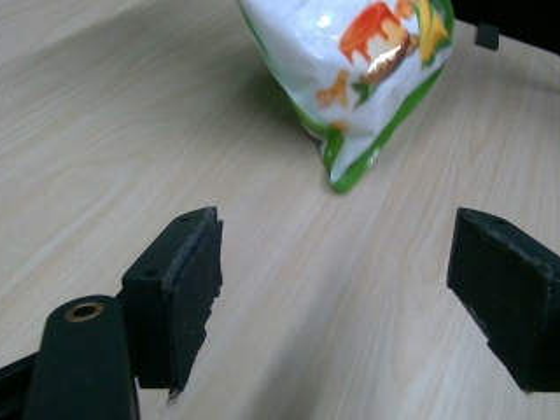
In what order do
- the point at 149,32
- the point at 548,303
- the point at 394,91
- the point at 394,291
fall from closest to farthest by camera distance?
the point at 548,303 → the point at 394,291 → the point at 394,91 → the point at 149,32

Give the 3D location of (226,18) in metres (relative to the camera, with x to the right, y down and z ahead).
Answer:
(-0.043, -0.156, 0.312)

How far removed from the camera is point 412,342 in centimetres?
15.9

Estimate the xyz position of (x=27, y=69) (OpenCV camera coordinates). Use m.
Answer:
(-0.159, -0.089, 0.248)

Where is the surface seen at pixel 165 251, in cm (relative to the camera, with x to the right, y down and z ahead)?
(-2.3, 0.8, 7.9)

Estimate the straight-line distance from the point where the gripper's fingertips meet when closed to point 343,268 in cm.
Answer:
7.1

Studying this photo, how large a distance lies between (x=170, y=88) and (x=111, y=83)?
0.121 feet

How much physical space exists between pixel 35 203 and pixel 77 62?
120mm

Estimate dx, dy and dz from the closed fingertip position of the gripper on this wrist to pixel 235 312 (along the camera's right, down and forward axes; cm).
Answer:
(-3.5, 3.6, 4.9)

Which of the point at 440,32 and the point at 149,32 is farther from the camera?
the point at 149,32

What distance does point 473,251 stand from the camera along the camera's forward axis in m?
0.09

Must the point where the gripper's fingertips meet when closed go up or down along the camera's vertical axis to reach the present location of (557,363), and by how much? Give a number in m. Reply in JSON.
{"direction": "down", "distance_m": 0.021}

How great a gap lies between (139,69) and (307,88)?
0.13 metres

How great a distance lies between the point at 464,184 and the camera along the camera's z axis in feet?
0.72

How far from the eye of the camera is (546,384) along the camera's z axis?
69 millimetres

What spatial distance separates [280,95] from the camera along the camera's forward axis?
256mm

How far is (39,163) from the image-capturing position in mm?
202

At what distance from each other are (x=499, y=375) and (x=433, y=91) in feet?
0.67

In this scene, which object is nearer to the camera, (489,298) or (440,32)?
(489,298)

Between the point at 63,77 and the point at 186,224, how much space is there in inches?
8.28

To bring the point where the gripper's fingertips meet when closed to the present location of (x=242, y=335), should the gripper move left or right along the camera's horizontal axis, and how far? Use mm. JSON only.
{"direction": "left", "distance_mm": 32}

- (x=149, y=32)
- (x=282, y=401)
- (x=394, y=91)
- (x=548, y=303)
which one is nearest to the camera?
(x=548, y=303)

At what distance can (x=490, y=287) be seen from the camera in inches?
3.18

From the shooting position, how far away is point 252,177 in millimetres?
209

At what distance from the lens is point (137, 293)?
69 millimetres

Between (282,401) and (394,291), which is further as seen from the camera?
(394,291)
